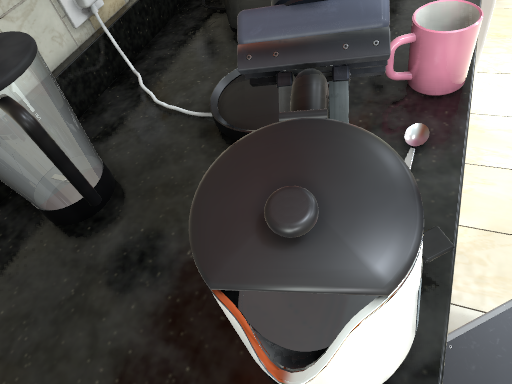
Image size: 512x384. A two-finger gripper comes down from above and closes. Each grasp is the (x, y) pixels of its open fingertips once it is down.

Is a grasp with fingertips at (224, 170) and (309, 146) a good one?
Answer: No

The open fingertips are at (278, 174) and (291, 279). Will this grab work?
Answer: Yes

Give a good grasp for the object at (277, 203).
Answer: [[247, 235], [342, 209]]

